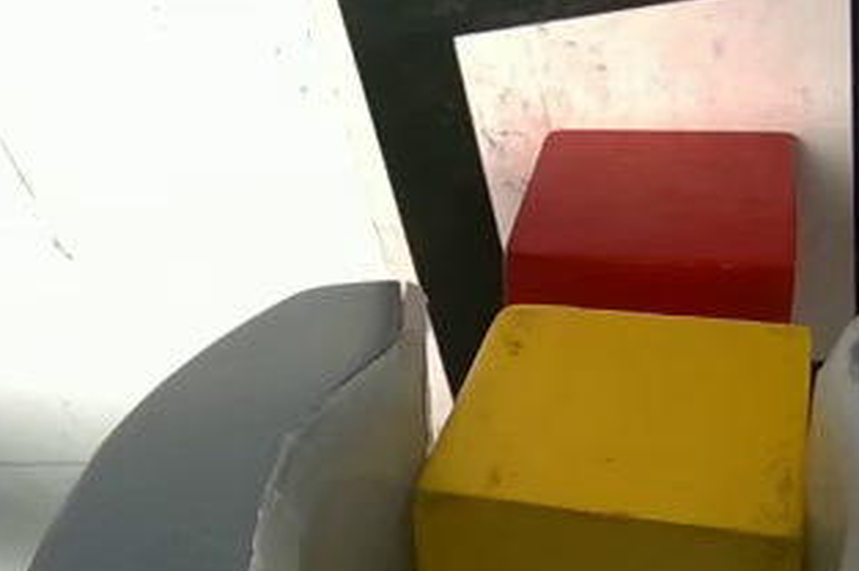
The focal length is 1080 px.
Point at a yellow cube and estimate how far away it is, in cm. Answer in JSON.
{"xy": [624, 511], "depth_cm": 10.6}
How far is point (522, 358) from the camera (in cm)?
12.6
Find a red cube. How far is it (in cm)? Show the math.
Position in the image: (657, 226)
Endpoints: (520, 211), (799, 229)
Size in the image = sqrt((799 - 520)**2 + (229 - 211)**2) = 280 px
Physical size ~ 4.1 cm
Depth = focal length * physical size / size in the image = 1080 * 4.1 / 280 = 15.8 cm
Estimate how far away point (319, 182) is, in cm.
20.2
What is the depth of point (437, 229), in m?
0.202
